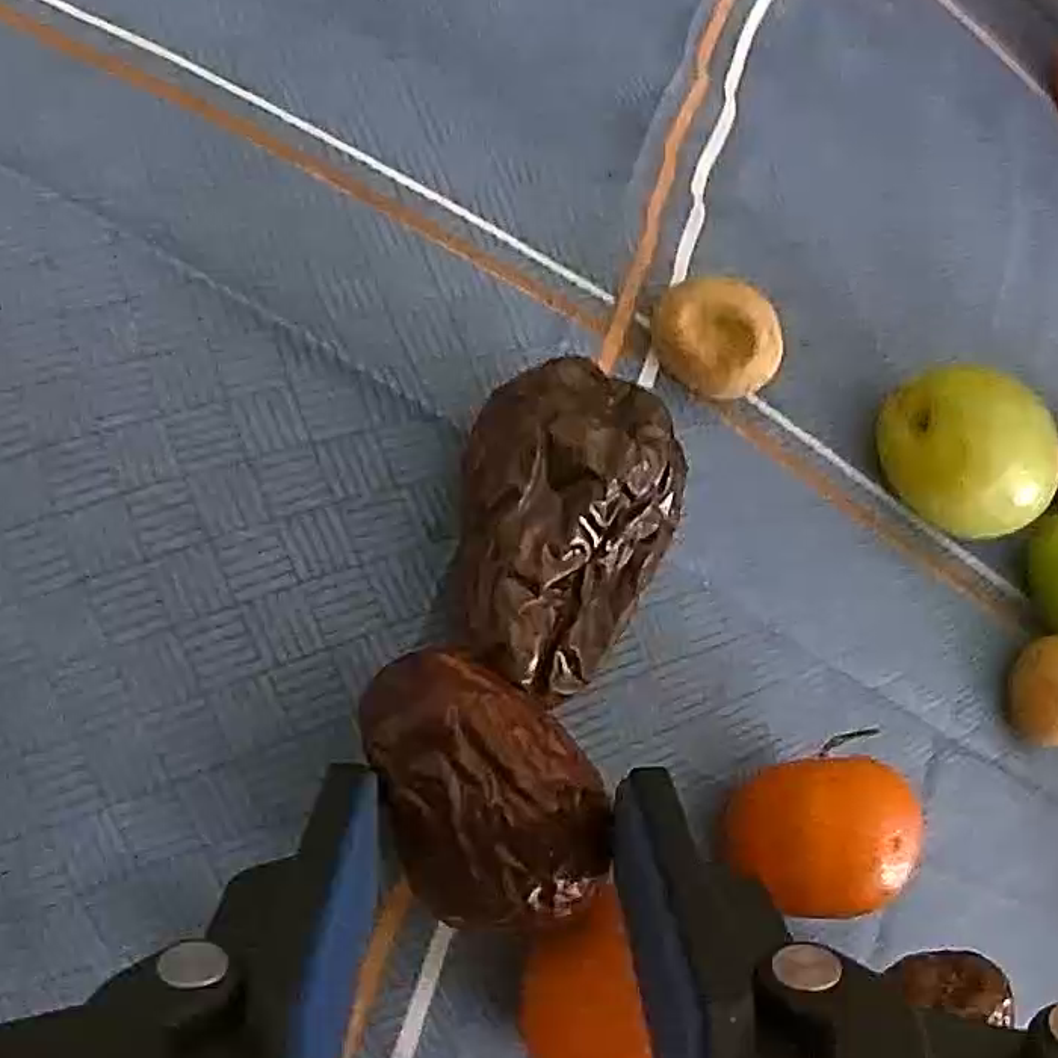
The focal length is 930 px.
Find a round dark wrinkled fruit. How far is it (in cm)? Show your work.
Location: (499, 807)
Edge pixels: (447, 651), (534, 924)
Span in pixels = √((534 − 447)² + (924 − 651)²) = 287 px
Physical span ≈ 4.0 cm
Distance from the camera = focal length × physical span / span in pixels = 930 × 4.0 / 287 = 13.0 cm
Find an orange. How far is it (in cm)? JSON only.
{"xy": [827, 829], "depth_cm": 14.2}
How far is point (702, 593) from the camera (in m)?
0.174
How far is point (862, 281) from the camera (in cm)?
21.1
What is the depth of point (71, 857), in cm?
12.2
